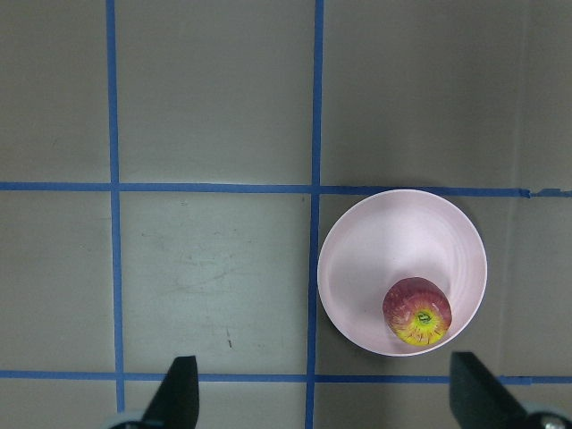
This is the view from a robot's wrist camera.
Looking at the image, how far left or right of the fingertips is the bowl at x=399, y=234, in centimetres? Round it. Don't use digits.
Twelve centimetres right.
The apple on the left side of the tool? Return a boolean.
False
find the forward offset of the apple from the fingertips along the gripper's pointing direction
I need it in centimetres. Round it. Don't use digits.
Twenty-eight centimetres.
How deep is the bowl relative to the fingertips, in the gripper's pointing direction, in centimetres? Round it. Don't use digits.
Thirty-four centimetres.
